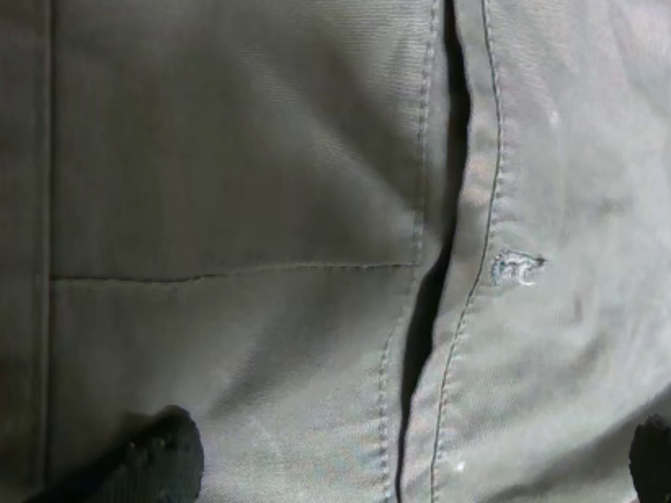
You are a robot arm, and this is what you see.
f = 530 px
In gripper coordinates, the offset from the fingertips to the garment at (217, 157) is 3.5 centimetres left, 4.6 centimetres up and 2.4 centimetres forward.
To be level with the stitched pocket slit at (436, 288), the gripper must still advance 5.2 centimetres.
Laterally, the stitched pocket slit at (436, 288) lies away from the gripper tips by 0.6 centimetres right.
